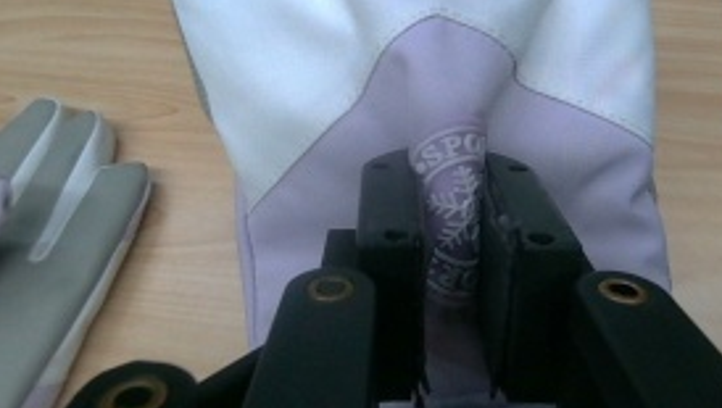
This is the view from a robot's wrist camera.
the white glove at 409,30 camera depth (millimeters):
101
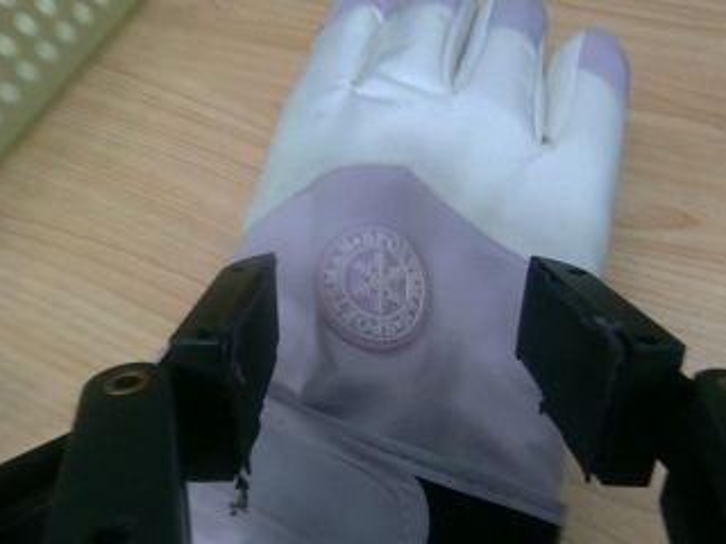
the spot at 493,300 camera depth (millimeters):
104
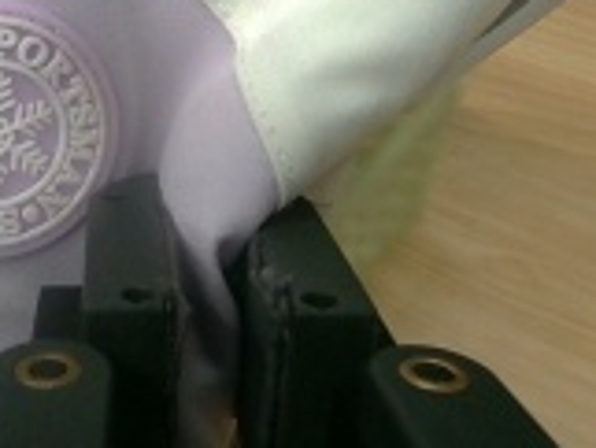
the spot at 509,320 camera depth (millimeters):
307
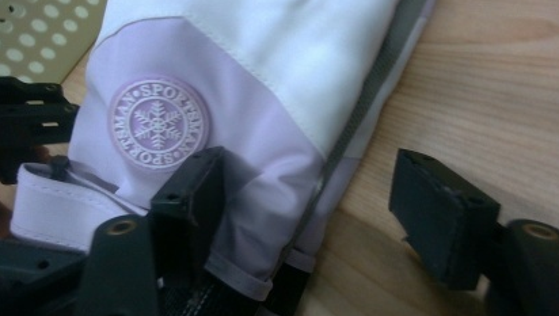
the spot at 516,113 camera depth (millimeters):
102
